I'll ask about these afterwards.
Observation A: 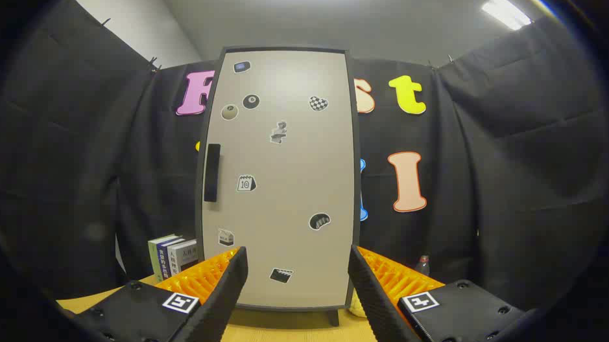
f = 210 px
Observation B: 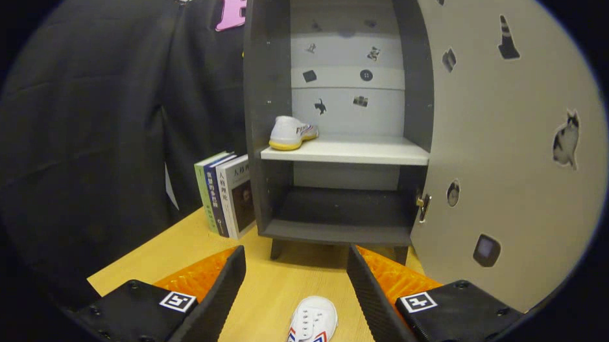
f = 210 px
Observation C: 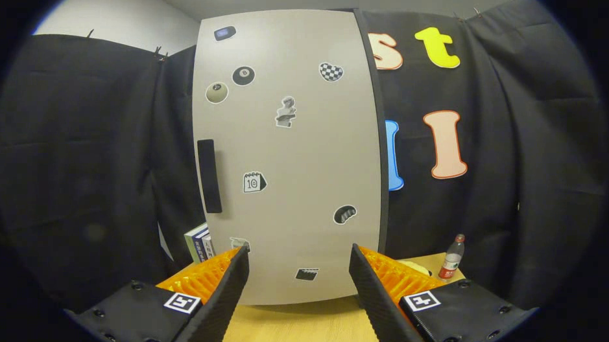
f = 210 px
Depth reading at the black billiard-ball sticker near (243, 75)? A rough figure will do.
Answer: 11 in.
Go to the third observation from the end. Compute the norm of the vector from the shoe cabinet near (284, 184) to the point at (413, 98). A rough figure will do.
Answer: 33 in.
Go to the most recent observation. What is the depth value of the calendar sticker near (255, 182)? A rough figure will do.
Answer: 12 in.
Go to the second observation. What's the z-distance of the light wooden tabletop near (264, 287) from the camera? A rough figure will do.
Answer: 15 in.
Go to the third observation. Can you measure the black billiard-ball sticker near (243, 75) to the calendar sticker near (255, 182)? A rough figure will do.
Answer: 7 in.
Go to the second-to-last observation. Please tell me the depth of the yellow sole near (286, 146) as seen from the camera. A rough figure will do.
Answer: 16 in.
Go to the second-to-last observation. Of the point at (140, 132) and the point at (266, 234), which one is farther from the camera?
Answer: The point at (140, 132).
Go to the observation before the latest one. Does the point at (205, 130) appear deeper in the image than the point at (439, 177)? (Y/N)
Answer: Y.
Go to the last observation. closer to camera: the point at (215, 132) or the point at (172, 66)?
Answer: The point at (215, 132).
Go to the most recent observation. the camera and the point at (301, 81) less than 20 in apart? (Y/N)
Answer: Y.
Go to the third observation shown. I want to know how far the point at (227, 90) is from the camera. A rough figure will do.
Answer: 11 in.
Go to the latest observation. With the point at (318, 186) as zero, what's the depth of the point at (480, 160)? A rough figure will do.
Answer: 12 in.
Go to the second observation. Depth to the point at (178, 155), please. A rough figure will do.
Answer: 34 in.
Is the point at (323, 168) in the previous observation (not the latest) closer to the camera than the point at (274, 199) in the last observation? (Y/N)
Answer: N.
